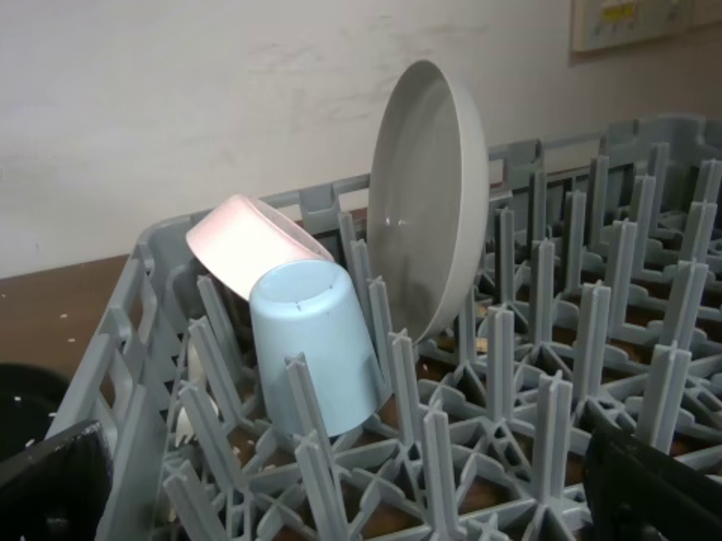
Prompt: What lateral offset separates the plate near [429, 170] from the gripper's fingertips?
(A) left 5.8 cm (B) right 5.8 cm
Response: B

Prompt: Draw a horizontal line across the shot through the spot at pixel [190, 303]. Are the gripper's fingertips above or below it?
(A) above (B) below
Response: B

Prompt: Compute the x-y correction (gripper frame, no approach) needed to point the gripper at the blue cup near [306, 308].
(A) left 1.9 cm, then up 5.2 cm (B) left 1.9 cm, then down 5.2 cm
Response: B

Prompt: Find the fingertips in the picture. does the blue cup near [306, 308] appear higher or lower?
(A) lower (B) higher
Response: B

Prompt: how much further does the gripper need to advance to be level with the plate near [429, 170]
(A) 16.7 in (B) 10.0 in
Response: B

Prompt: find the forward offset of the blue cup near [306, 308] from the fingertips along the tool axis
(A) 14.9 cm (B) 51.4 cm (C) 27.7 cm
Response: A

